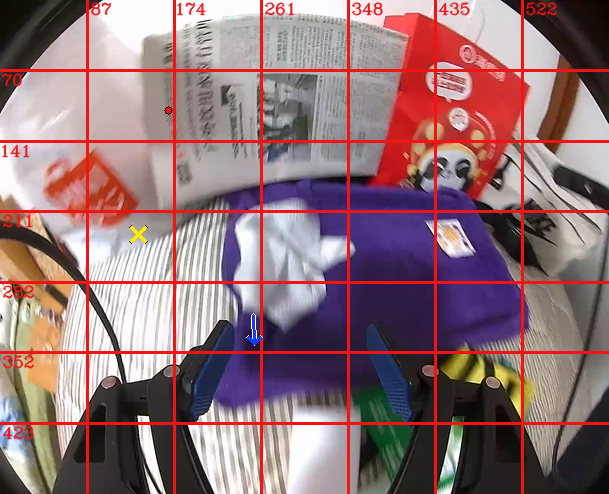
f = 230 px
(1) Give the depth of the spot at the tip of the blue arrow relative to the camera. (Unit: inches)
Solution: 6.6 inches
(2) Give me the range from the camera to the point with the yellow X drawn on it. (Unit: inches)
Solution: 9.1 inches
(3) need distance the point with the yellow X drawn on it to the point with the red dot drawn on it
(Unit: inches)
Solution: 5.9 inches
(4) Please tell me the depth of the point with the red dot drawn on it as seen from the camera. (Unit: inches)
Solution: 6.2 inches
